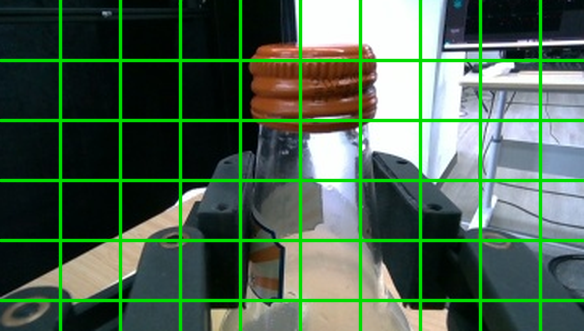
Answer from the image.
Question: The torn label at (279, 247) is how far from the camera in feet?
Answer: 0.3

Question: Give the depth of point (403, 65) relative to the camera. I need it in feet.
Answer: 5.6

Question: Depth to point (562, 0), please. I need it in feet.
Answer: 4.6

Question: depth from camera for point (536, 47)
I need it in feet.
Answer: 4.9

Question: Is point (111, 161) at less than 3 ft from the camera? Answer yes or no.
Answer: no

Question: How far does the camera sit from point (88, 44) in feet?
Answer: 4.0

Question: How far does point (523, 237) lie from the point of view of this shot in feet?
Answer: 5.2

